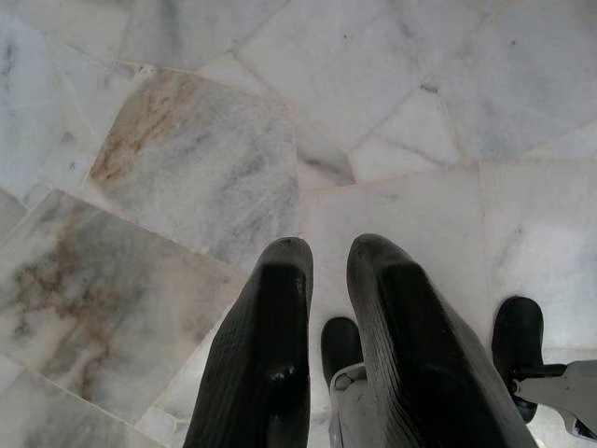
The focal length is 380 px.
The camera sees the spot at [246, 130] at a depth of 73.0 cm.
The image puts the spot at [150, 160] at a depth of 74.2 cm.
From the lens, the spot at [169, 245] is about 71.1 cm away.
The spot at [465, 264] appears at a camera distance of 65.2 cm.
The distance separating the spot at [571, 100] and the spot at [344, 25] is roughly 44.4 cm.
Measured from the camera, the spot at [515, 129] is 68.4 cm away.
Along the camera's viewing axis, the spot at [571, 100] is 68.6 cm out.
